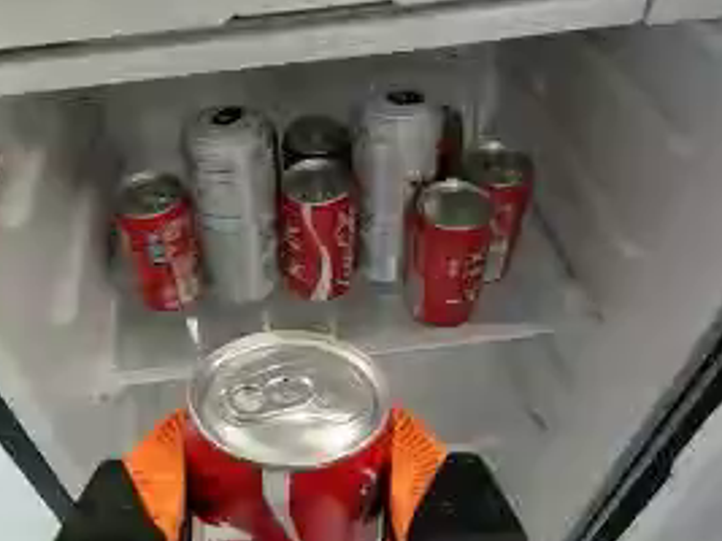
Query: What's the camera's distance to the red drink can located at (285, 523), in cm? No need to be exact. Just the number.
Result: 16
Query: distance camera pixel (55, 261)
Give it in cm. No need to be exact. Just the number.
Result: 41
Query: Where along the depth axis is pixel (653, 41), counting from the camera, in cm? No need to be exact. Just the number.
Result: 42
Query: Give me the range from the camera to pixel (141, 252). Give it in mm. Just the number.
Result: 455
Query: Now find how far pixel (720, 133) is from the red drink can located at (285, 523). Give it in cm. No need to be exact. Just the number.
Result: 33
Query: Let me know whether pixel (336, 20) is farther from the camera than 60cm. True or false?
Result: false
